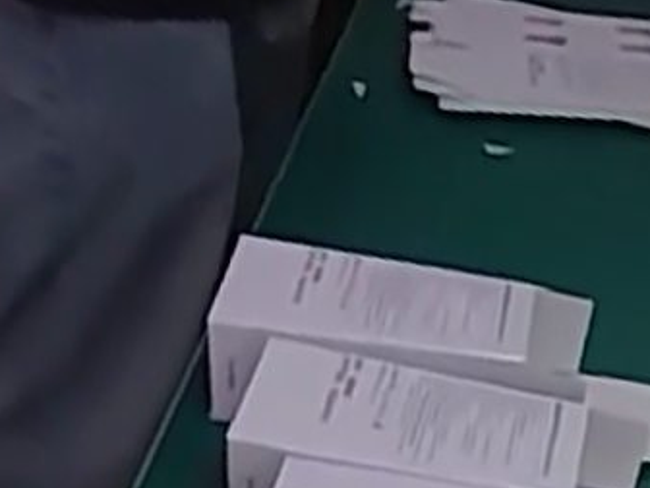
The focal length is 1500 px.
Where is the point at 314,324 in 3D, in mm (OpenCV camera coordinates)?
(-5, 40, 761)

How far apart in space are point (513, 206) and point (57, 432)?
39.2 cm

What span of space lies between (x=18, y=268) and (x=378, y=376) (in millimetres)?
473

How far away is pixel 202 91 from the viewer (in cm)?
101.0

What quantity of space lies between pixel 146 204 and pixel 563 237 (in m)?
0.292

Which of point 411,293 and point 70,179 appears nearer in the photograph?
point 411,293

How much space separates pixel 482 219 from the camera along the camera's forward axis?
1.059 meters

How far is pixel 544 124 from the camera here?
3.441 ft

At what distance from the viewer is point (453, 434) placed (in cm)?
68.8

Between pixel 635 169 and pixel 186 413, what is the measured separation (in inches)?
15.92

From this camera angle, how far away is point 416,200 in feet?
3.499

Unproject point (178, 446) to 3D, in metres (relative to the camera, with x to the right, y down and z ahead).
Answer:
(-0.077, 0.108, 0.817)

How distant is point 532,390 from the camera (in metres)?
0.734

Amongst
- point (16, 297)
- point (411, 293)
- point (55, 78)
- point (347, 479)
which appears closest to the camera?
point (347, 479)

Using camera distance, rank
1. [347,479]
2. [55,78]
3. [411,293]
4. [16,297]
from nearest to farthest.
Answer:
[347,479] < [411,293] < [55,78] < [16,297]

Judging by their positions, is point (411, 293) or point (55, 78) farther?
point (55, 78)

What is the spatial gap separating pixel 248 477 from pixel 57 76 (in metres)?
0.406

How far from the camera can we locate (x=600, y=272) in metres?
1.043

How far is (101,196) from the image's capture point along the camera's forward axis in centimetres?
106.2

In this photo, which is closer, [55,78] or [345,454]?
[345,454]

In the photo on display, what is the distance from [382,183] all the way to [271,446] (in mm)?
408

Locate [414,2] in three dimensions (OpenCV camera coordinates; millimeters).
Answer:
(69, -184, 1148)

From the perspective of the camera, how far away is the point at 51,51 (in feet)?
3.355
